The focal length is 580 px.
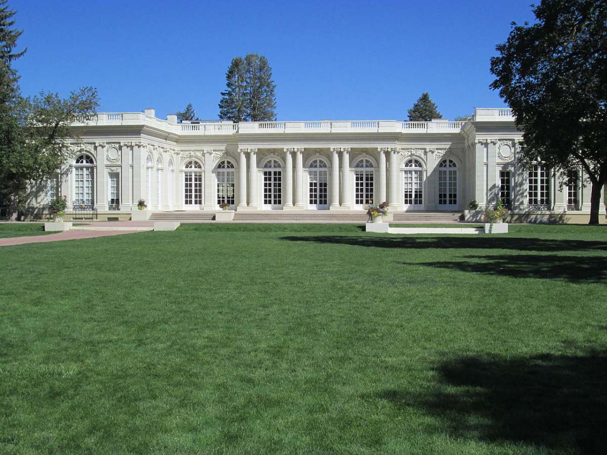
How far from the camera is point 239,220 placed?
39.8m

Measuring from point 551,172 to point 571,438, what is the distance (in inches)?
1583

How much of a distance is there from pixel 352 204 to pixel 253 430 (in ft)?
135

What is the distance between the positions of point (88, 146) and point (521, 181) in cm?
3057

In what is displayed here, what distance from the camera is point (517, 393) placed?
482 cm

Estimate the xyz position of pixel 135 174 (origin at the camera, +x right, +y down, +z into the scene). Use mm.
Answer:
(-11787, -3705, 40969)

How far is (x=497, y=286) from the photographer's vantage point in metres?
10.3

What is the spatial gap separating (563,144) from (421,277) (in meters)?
8.92

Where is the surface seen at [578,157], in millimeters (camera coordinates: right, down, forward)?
(11471, -2923, 24391)

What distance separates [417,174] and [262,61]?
30307mm

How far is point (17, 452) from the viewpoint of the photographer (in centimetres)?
387

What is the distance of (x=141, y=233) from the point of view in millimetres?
27578

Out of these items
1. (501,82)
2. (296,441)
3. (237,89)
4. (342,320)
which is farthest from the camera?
(237,89)

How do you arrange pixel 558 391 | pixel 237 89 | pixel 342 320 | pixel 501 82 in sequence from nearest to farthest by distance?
pixel 558 391 → pixel 342 320 → pixel 501 82 → pixel 237 89

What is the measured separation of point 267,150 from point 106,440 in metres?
41.9

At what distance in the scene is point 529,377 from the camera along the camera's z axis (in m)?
5.21

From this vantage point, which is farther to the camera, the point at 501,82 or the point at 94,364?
the point at 501,82

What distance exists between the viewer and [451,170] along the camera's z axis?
44.9m

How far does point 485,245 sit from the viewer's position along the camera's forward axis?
20891 millimetres

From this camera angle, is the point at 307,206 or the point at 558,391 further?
the point at 307,206

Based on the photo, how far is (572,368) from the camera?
546 centimetres

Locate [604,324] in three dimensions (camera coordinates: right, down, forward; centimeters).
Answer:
(373, 120, 724)

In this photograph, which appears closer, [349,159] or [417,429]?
[417,429]
